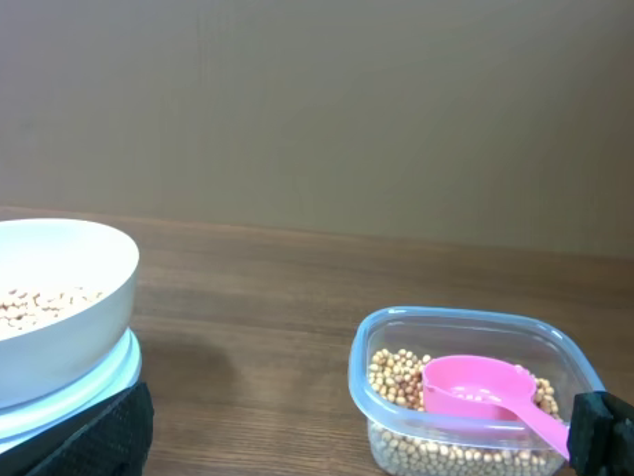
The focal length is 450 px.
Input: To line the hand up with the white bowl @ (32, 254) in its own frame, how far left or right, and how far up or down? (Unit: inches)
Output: left by 10.7in, down by 3.2in
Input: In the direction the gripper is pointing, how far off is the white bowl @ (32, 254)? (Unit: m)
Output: 0.248m
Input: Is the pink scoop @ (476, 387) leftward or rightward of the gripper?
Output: right
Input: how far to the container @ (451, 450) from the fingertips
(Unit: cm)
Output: 19.5cm
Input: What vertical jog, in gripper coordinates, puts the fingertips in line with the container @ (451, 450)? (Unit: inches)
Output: down by 5.8in
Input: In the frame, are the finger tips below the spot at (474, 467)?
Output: nope
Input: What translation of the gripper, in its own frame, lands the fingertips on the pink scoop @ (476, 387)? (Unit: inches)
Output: right by 3.0in, down by 6.0in, forward by 7.0in
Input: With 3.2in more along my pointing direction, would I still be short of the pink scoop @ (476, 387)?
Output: yep
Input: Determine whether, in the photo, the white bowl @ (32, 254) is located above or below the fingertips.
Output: above
